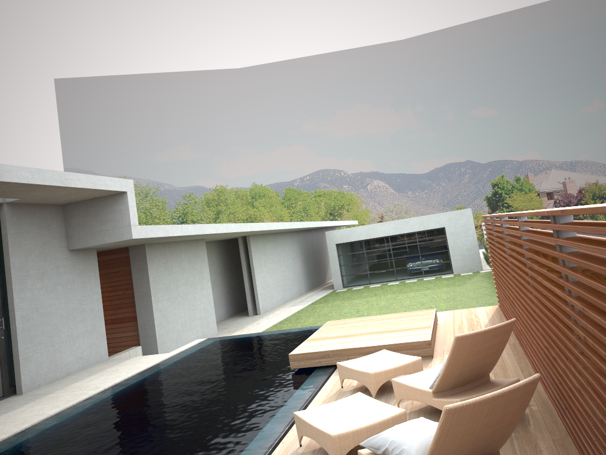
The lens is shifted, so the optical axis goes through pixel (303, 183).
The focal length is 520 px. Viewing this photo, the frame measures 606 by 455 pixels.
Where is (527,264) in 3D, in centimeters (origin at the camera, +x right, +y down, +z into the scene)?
(197, 71, 460)

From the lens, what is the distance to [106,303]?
44.4ft

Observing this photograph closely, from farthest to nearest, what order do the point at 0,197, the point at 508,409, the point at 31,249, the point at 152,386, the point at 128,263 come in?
1. the point at 128,263
2. the point at 31,249
3. the point at 0,197
4. the point at 152,386
5. the point at 508,409

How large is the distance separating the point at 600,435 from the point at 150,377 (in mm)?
7257

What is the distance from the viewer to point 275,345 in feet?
31.5

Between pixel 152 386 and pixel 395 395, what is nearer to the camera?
pixel 395 395

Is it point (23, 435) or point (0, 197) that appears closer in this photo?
point (23, 435)

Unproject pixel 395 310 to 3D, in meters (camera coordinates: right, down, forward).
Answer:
(2.75, 3.75, 15.51)

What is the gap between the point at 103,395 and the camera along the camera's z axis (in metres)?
7.83

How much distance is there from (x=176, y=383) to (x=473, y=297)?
414 inches

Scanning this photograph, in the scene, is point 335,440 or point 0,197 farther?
point 0,197

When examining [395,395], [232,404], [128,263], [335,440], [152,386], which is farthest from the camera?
[128,263]

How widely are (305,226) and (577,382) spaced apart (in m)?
18.7

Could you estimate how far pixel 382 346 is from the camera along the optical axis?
7.10 metres

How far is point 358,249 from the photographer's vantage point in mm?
24778

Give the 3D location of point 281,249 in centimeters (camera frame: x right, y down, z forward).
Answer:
(-93, 291, 2321)

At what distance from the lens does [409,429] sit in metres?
3.47

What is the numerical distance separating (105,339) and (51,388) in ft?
6.98

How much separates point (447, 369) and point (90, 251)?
8.71 metres

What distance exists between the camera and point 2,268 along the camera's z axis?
9.12 metres

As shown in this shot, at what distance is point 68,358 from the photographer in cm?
993

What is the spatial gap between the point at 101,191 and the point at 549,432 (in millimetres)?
8042

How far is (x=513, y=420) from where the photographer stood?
10.2 ft
